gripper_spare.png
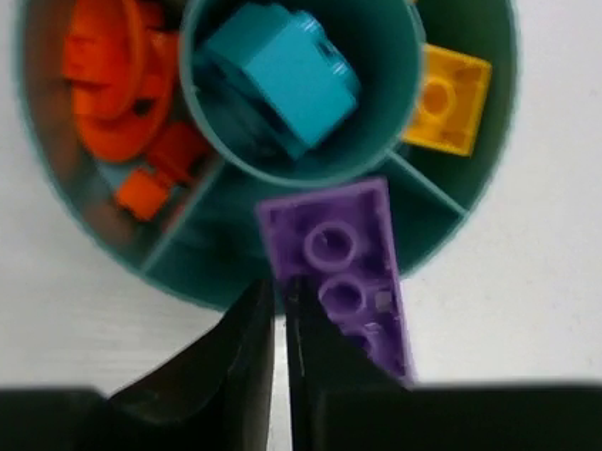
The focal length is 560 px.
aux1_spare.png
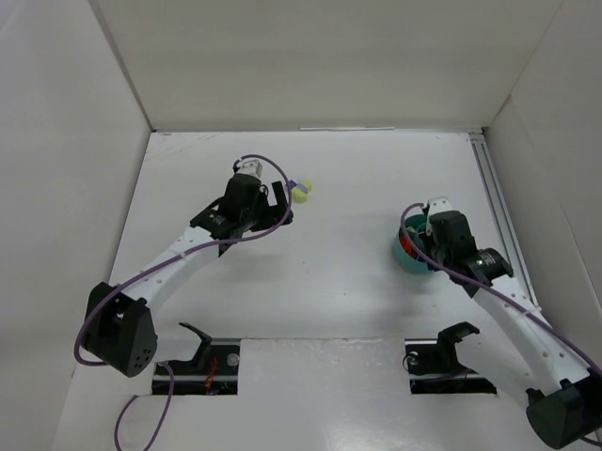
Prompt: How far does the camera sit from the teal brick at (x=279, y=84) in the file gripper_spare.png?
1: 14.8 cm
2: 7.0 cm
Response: 1

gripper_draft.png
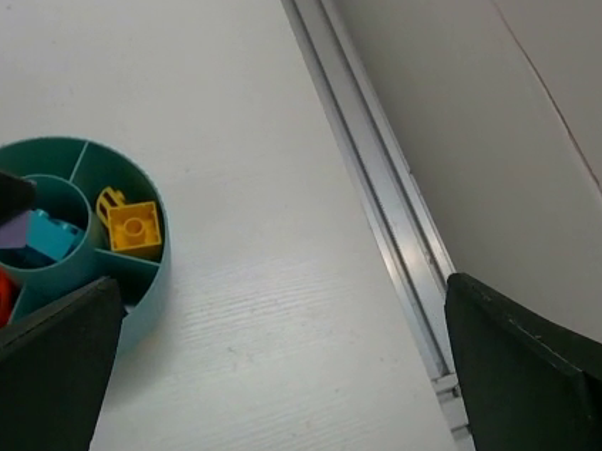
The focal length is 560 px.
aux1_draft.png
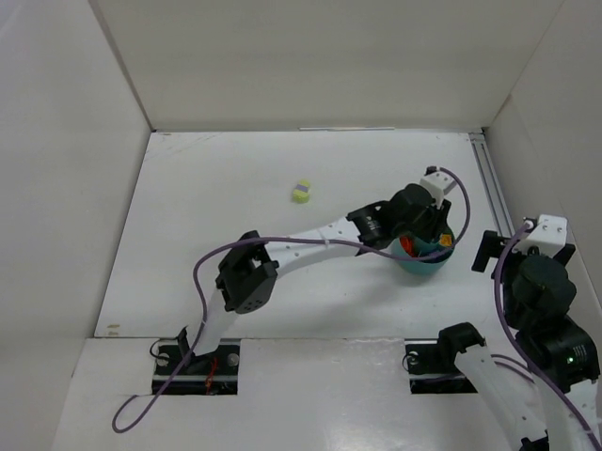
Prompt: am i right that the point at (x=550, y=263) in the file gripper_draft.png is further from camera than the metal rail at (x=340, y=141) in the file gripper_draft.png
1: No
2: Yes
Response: 1

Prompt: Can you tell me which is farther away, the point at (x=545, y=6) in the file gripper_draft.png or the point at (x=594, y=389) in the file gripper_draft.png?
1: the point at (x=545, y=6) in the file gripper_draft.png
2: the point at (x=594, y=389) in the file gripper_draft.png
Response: 1

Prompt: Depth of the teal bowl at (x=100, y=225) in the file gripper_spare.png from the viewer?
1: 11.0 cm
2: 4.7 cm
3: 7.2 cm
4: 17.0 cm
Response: 4

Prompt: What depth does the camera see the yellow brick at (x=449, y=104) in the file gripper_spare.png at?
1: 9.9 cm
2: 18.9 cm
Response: 2

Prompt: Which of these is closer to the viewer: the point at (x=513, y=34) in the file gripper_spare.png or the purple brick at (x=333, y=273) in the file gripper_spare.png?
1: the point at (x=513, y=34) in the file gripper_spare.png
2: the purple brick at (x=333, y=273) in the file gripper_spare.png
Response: 2

